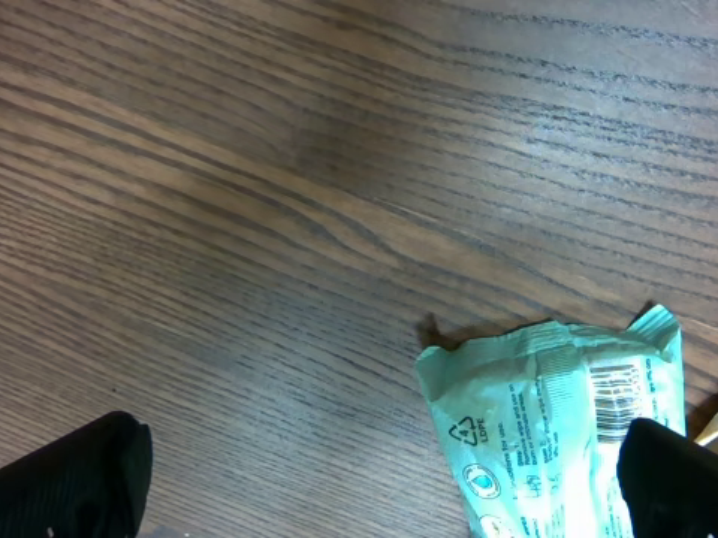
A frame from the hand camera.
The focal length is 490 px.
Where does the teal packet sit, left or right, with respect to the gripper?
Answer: The lateral correction needed for the teal packet is to the right.
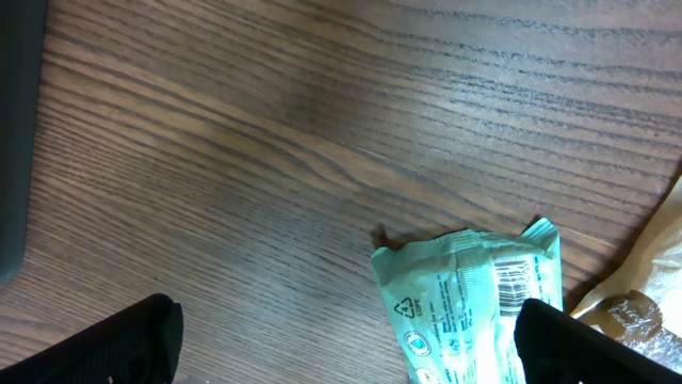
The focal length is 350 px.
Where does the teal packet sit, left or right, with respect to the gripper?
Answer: The lateral correction needed for the teal packet is to the right.
